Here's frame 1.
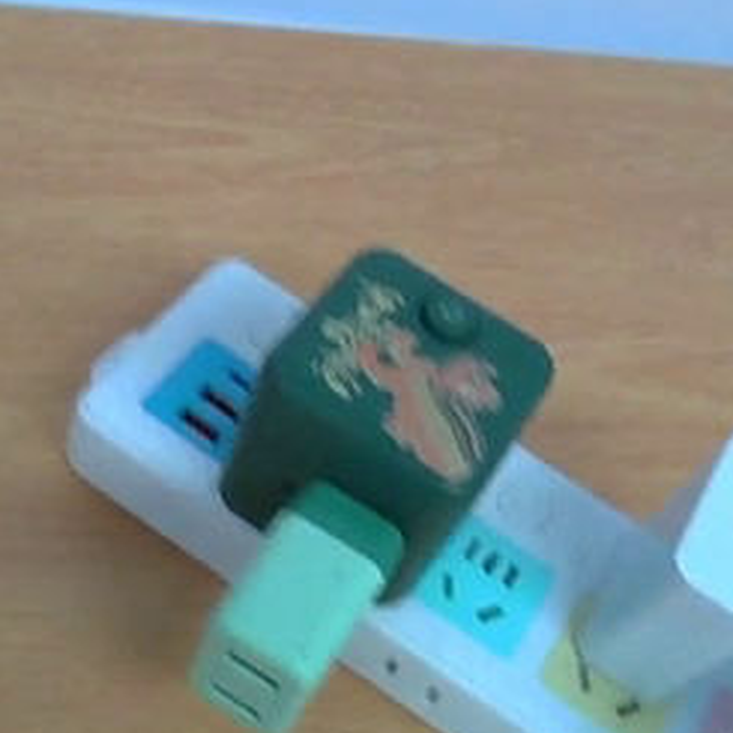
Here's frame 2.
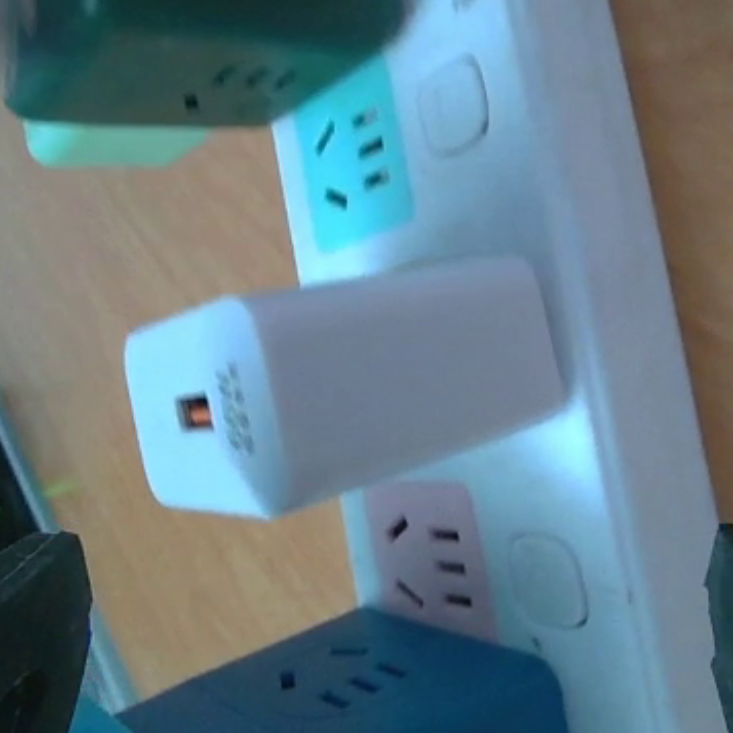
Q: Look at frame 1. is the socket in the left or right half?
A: right
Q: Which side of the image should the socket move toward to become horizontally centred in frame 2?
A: left
